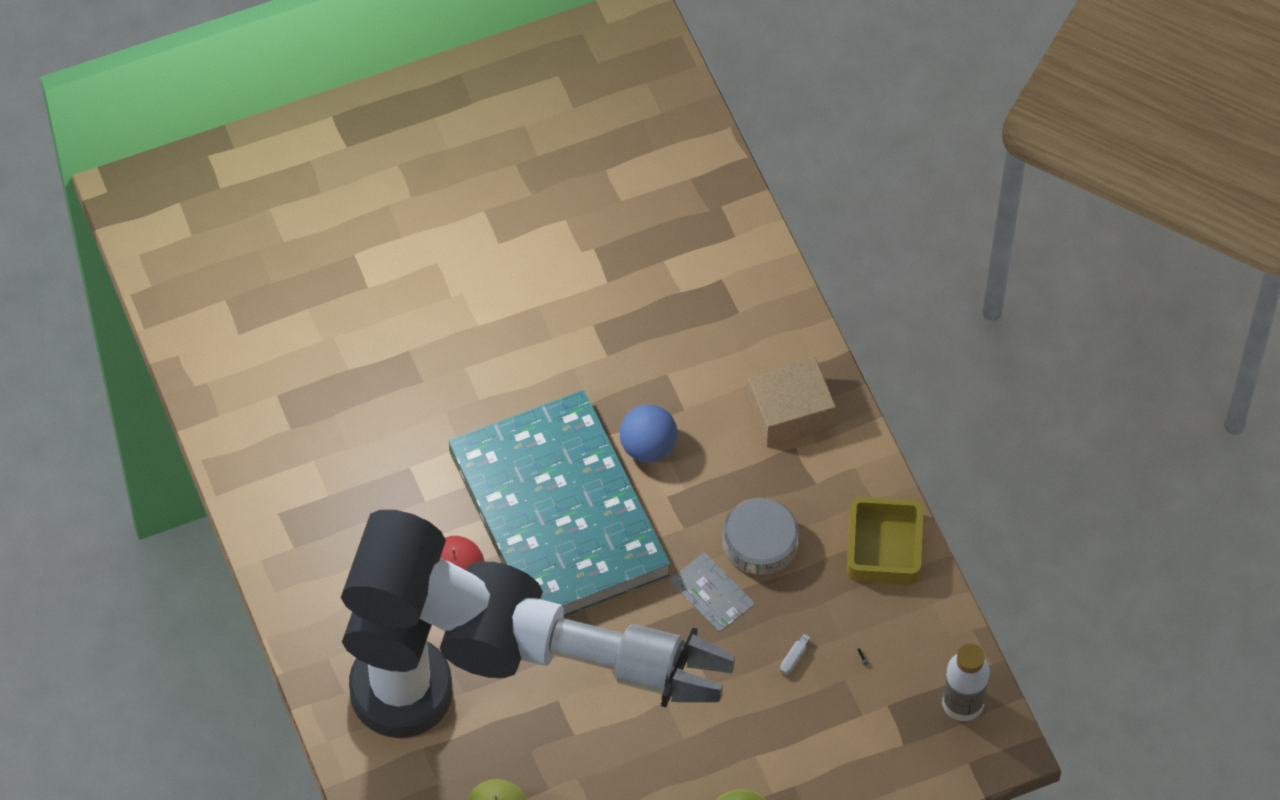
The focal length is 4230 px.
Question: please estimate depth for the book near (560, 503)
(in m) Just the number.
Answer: 4.78

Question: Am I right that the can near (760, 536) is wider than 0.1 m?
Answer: No.

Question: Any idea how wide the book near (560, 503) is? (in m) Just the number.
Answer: 0.17

